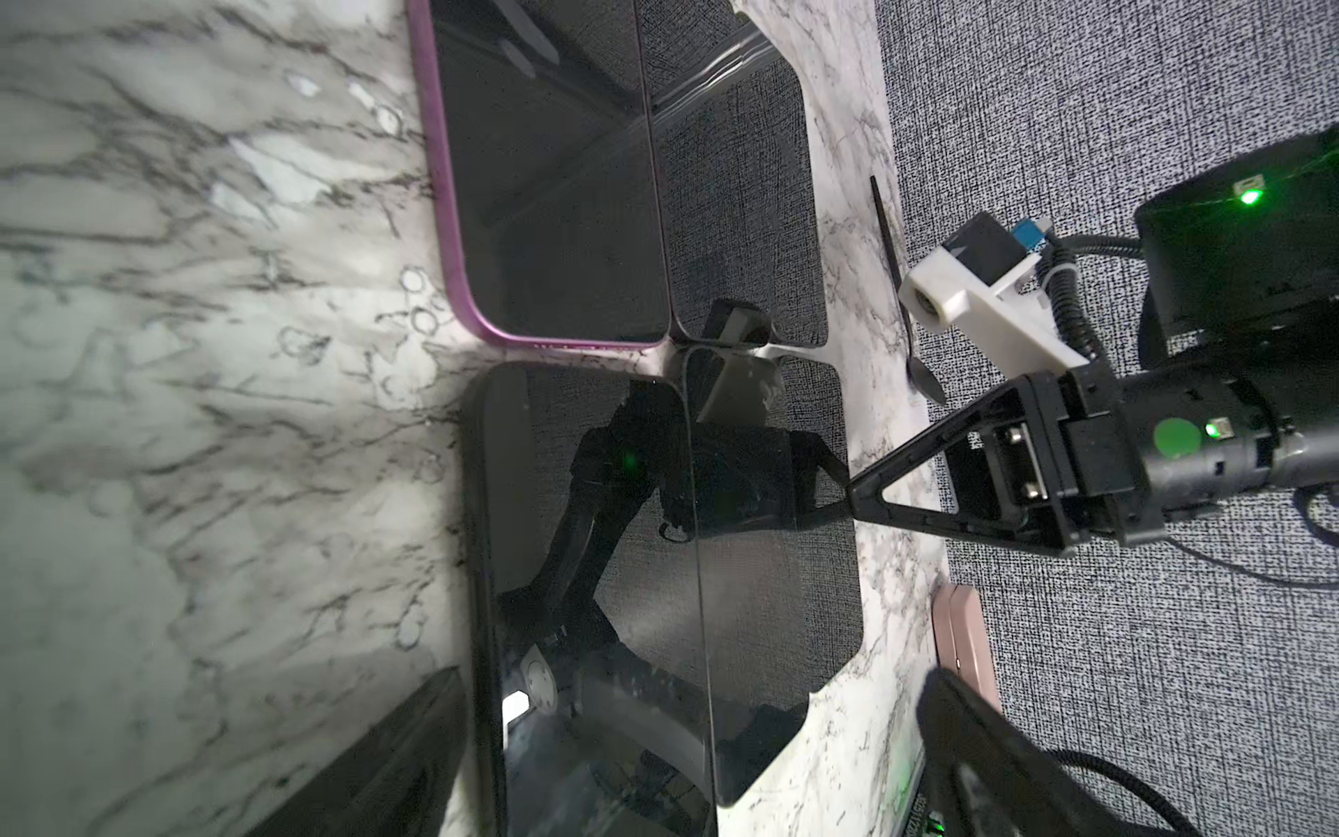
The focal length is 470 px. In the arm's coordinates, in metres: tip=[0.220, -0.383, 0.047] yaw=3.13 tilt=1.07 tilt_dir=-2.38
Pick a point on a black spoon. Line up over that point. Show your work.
Black spoon: pixel (923, 379)
Spot straight below the gripper: (581, 672)
Error right in the image ≈ 0.391 m
Error up in the image ≈ 0.158 m
Image right, in the arm's axes = (cos(yaw), sin(yaw)) = (cos(3.13), sin(3.13)) = (-1.000, 0.012)
Image up, in the arm's axes = (-sin(yaw), cos(yaw)) = (-0.012, -1.000)
Move = error right × image right + error up × image up = 0.391 × (-1.000, 0.012) + 0.158 × (-0.012, -1.000) = (-0.393, -0.153) m
New position = tip + move = (0.220, -0.383) + (-0.393, -0.153) = (-0.173, -0.536) m
Distance to move = √((-0.393)² + (-0.153)²) = 0.422 m
Lined up before moving (within 0.02 m)? 0.422 ≥ 0.02, so no
